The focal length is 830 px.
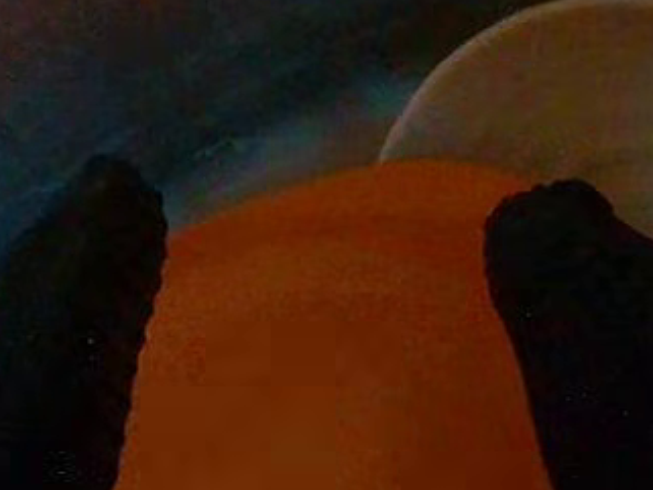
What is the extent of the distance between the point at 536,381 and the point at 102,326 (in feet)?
0.146

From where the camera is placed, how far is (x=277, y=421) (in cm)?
20.0

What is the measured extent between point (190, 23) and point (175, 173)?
6.5 cm

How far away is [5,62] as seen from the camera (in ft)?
0.933

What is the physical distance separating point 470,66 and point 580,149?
0.044 metres

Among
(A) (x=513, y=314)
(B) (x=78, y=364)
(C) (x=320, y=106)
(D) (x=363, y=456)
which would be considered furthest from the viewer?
(C) (x=320, y=106)

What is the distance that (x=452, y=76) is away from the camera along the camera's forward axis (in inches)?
10.41

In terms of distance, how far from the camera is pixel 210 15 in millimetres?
303

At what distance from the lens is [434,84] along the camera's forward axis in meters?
0.265

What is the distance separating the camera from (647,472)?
0.230 feet

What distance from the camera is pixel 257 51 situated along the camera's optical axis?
1.038 feet

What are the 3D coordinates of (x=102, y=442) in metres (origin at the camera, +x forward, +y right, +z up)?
(0.076, -0.021, -0.018)

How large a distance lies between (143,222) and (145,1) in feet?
0.726

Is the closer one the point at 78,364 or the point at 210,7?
the point at 78,364

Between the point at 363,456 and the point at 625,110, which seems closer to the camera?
the point at 363,456

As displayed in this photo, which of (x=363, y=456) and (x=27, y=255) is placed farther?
(x=363, y=456)

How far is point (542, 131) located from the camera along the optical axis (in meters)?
0.270

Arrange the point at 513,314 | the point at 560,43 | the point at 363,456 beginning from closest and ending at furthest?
1. the point at 513,314
2. the point at 363,456
3. the point at 560,43

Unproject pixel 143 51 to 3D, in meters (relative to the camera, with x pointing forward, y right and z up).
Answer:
(0.303, -0.071, 0.074)

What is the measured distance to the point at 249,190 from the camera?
0.336m

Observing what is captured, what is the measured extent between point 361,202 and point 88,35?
0.130 meters

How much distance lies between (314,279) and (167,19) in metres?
0.136

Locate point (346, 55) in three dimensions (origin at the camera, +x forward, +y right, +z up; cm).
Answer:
(32.1, 0.7, 7.6)
